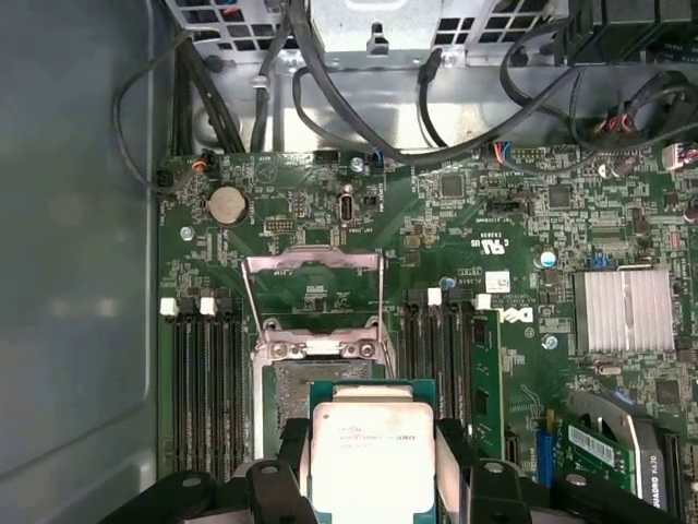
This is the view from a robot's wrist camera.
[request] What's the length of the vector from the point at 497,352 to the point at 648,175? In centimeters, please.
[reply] Best guess: 13.6cm.
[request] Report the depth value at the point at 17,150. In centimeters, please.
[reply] Looks like 13.9cm.
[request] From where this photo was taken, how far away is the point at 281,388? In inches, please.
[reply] The point at 281,388 sits about 9.0in away.
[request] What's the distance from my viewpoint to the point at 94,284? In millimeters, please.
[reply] Depth: 183mm.
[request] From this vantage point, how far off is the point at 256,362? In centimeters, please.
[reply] Maybe 23.0cm.
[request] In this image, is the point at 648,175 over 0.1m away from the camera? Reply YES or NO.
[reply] YES
